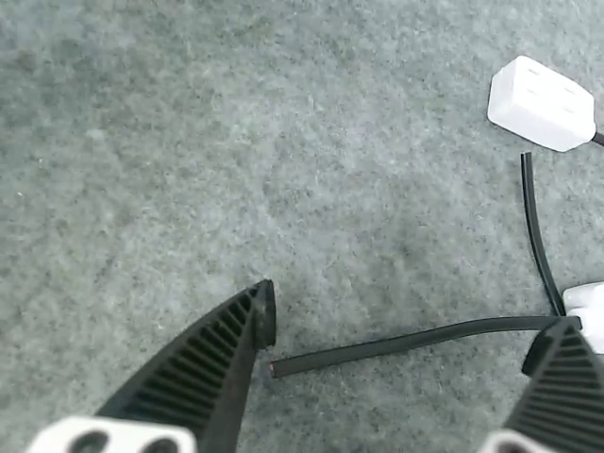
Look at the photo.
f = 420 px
The camera is separated from pixel (500, 20) by 23.4 centimetres.
Measured from the camera, pixel (192, 103) is 16.6 centimetres away.
From the viewpoint of this photo, pixel (342, 205) is 17.1 centimetres away.
In the real scene, pixel (342, 205) and pixel (192, 103) are separated by 7.1 centimetres, point to point.
Pixel (193, 190) lies at roughly 15.6 centimetres from the camera.
Pixel (132, 210) and pixel (347, 99) differ in depth, and the closer of them is pixel (132, 210).
The actual distance between pixel (132, 210) and pixel (500, 20) is close to 21.6 centimetres.
In this image, the depth of pixel (410, 295) is roughly 16.8 centimetres.
